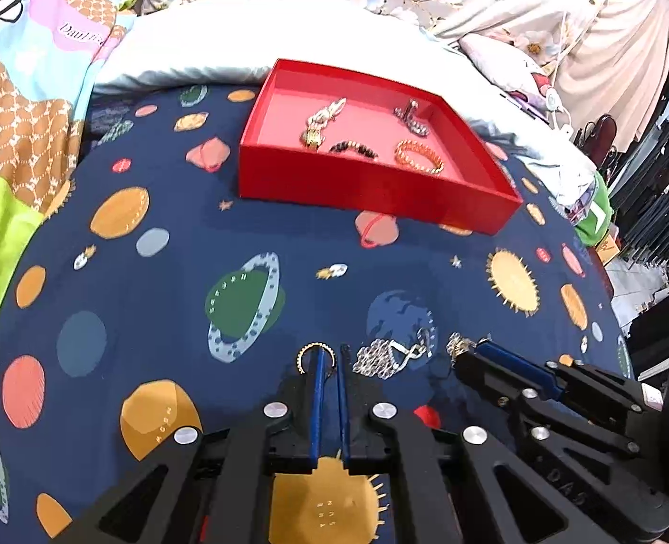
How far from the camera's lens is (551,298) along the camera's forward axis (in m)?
0.237

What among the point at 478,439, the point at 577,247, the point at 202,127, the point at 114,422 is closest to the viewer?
the point at 478,439

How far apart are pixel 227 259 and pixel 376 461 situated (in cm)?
15.0

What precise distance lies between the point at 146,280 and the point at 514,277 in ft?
0.968

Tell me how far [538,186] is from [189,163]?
1.668 ft

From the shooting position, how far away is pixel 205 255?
0.577 ft

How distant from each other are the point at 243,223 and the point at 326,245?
61 mm

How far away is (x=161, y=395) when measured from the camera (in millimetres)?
123

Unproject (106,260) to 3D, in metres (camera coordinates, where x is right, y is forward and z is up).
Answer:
(-0.154, 0.154, 0.008)

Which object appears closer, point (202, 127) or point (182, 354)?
point (182, 354)

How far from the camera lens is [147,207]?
0.607 feet

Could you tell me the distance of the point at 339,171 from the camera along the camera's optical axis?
0.194 metres

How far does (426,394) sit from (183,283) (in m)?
0.162

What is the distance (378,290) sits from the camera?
19.2 cm

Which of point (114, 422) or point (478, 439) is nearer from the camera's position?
point (478, 439)

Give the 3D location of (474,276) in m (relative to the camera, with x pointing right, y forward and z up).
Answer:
(0.115, 0.221, -0.003)

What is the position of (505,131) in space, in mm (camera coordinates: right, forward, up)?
(327, 441, 268)

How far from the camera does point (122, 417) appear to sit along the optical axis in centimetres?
10.8

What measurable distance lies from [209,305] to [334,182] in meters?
0.119

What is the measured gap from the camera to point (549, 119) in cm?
83.5

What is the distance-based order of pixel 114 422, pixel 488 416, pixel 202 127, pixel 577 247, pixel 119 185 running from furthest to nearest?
pixel 577 247
pixel 202 127
pixel 119 185
pixel 488 416
pixel 114 422

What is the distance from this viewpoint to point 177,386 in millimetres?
128
